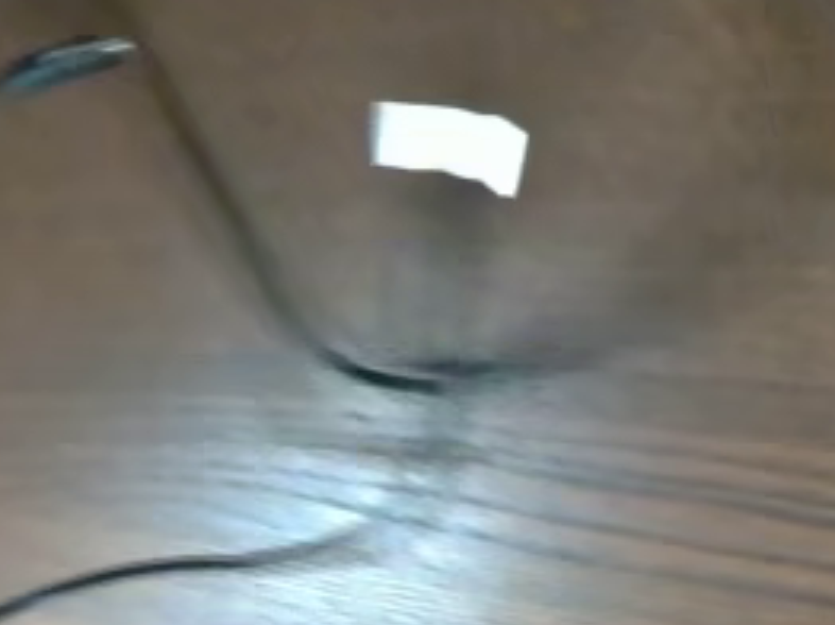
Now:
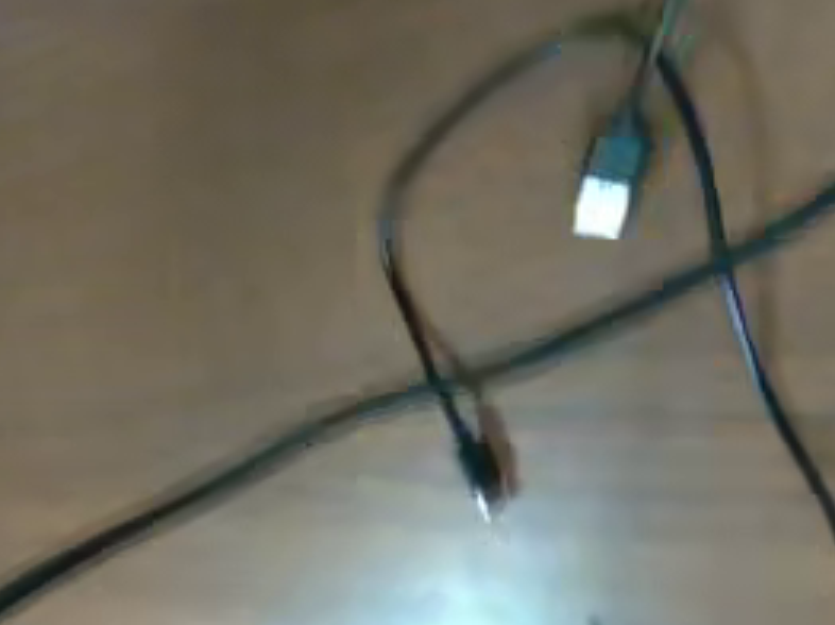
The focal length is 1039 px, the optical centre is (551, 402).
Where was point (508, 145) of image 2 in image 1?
[644, 106]
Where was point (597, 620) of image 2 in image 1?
out of view
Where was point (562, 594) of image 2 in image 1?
out of view
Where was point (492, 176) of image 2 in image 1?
[608, 149]
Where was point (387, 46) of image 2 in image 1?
out of view
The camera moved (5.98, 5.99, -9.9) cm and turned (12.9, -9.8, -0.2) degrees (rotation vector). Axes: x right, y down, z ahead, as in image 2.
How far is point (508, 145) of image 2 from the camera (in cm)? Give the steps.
Match in image 1: (644, 106)
Lens distortion: small
Without the rotation = (644, 106) rotated by (-12.9, 9.8, 0.2) degrees = (822, 344)
Parallax in x = 822 - 508 = 314 px
Pixels from centre = 822 - 551 = 271 px
Depth = (focal length * move right - pixels from centre * move ahead) / parallax = (1039 * 5.98 - 271 * (-9.9)) / 314 = (6213.22 - (-2682.9)) / 314 = 8896.12 / 314 = 28.3 cm
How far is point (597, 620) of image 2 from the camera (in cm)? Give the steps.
Match in image 1: out of view, so can't triangulate
Depth: about 31.1 cm
